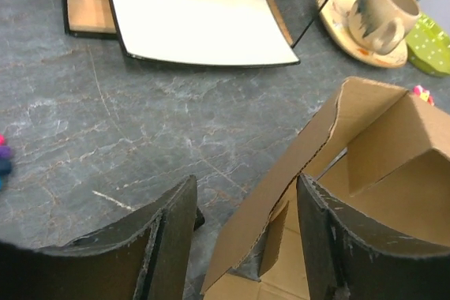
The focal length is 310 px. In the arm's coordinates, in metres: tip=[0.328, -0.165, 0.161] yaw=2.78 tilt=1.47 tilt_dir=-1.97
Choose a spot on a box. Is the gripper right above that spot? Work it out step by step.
Box: pixel (413, 158)
Spot straight below the gripper: (180, 254)
Gap right in the picture ≈ 0.093 m
Gap up in the picture ≈ 0.023 m
Picture right, in the arm's axes = (cos(yaw), sin(yaw)) = (cos(2.78), sin(2.78)) = (-0.935, 0.354)
Picture up, in the arm's axes = (-sin(yaw), cos(yaw)) = (-0.354, -0.935)
Move = gap right × picture right + gap up × picture up = 0.093 × (-0.935, 0.354) + 0.023 × (-0.354, -0.935) = (-0.095, 0.011) m
Goal = tip + move = (0.328, -0.165) + (-0.095, 0.011) = (0.233, -0.154) m
Length of the move = √((-0.095)² + 0.011²) = 0.096 m
Lined up (within 0.02 m)? 0.096 ≥ 0.02, so no
